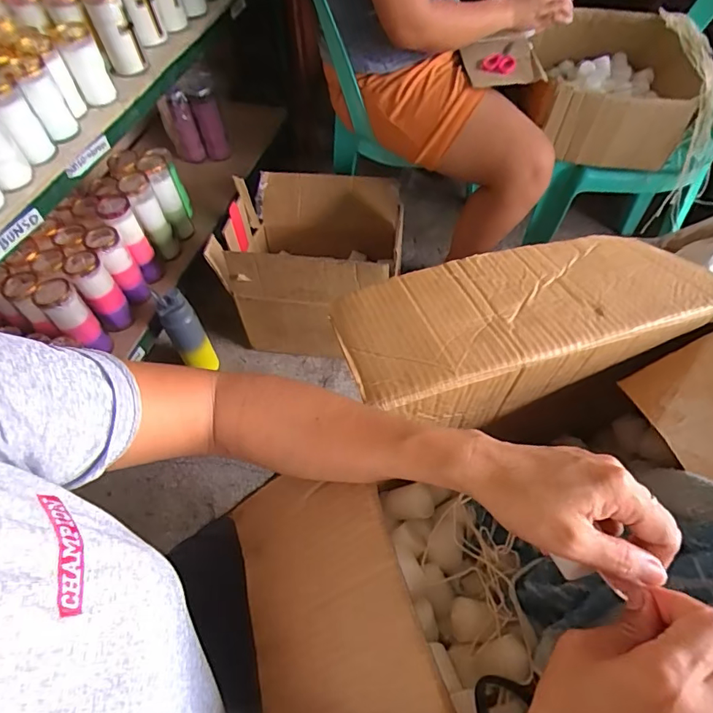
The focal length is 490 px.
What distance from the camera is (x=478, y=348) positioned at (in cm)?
43.0

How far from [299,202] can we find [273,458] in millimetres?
1070

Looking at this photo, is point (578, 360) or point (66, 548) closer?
point (66, 548)

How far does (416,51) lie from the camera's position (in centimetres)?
96.6

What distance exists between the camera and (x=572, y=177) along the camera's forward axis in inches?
42.20

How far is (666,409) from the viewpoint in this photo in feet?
1.44

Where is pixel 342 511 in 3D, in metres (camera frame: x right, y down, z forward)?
(-0.011, 0.119, 0.372)

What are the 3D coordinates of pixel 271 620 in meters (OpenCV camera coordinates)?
(-0.068, 0.210, 0.387)

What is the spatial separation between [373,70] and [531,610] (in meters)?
1.01

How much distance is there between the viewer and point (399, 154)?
1.12 metres

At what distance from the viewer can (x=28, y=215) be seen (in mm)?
775

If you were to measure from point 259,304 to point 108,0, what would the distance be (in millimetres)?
658

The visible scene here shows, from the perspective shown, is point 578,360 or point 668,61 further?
point 668,61

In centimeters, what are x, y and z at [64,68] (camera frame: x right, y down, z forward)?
(-52.3, -51.5, 86.9)

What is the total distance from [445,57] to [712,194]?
66.6cm

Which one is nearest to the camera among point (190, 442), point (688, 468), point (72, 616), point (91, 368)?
point (72, 616)

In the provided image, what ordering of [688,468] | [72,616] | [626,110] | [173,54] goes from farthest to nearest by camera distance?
1. [173,54]
2. [626,110]
3. [688,468]
4. [72,616]

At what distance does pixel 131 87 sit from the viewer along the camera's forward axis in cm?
103.4

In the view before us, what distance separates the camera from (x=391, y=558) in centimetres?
33.6

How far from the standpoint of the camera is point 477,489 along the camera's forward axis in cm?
30.4

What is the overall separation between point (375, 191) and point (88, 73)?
65.3 cm

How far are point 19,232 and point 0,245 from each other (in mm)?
37

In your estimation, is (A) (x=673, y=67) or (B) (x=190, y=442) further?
(A) (x=673, y=67)
